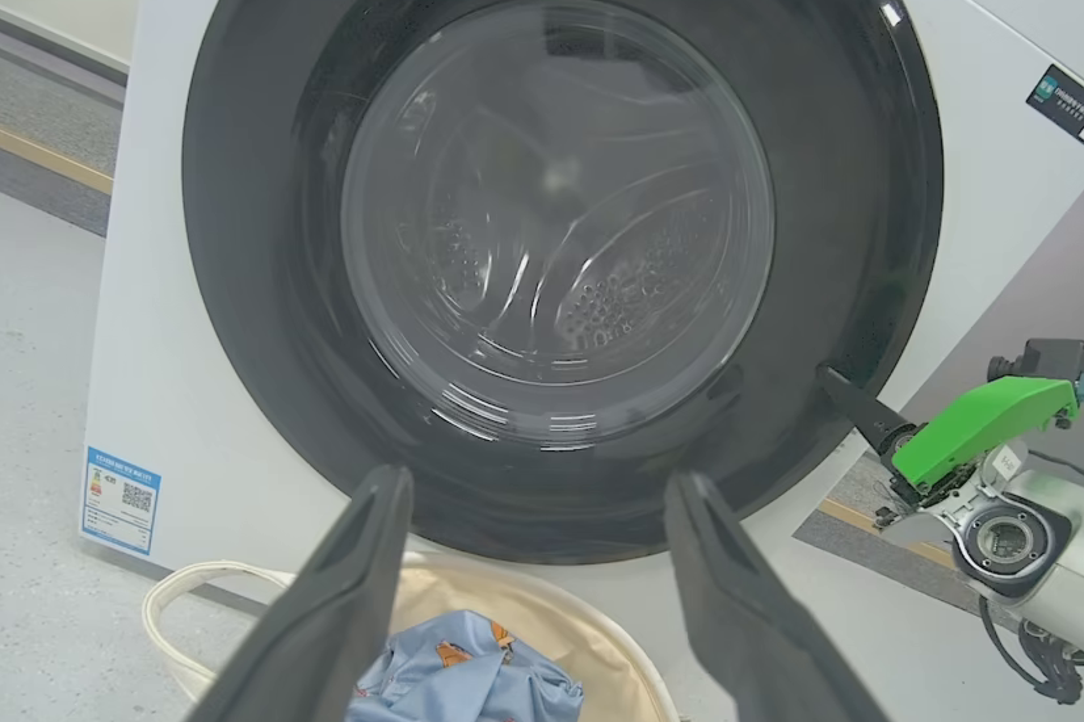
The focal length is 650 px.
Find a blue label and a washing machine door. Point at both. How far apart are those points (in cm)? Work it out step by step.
Blue label: pixel (120, 498), depth ≈ 59.3 cm
Washing machine door: pixel (261, 327), depth ≈ 45.3 cm
Difference in the image plane ≈ 24.4 cm
Depth difference = 59.3 − 45.3 = 14.0 cm
Total distance = √(difference in the image plane² + depth difference²) = √(24.4² + 14.0²) = 28.1 cm
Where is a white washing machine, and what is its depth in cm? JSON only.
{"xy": [142, 353], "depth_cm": 50.8}
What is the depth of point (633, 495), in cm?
51.1
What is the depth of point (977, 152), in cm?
40.1
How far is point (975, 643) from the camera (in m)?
1.203
